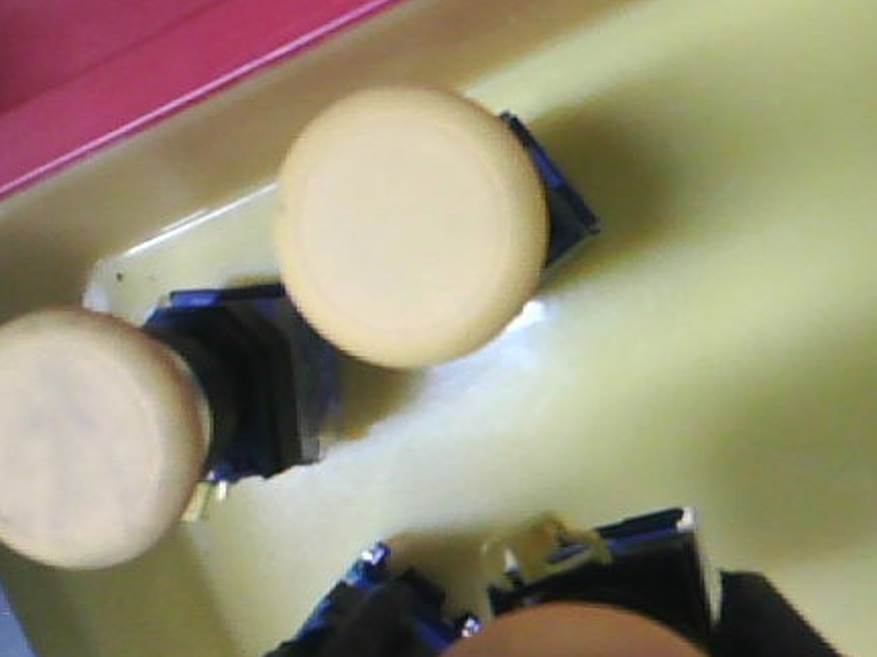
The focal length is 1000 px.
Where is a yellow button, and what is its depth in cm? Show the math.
Position in the image: (412, 230)
Edge pixels: (413, 88), (413, 367)
Span in the image = 367 − 88 = 279 px
True span ≈ 3.8 cm
Depth = focal length × true span ÷ span in the image = 1000 × 3.8 ÷ 279 = 13.6 cm
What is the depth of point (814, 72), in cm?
20.4
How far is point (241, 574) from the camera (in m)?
0.23
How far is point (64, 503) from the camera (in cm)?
14.8
